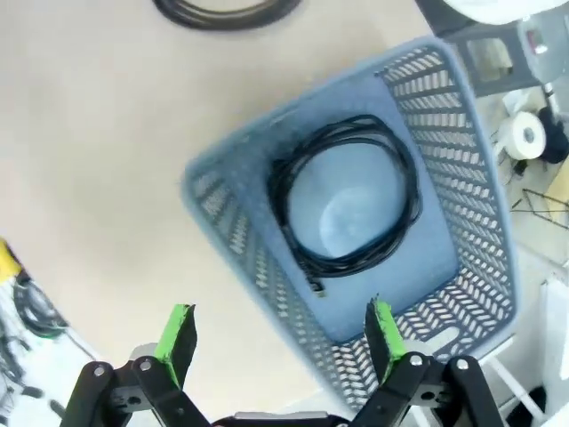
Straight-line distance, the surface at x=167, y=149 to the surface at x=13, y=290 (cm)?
Estimated: 49.7 cm.
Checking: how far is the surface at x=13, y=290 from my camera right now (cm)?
I'd say 46.9 cm.
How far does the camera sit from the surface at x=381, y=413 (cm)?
Maybe 7.0 cm.
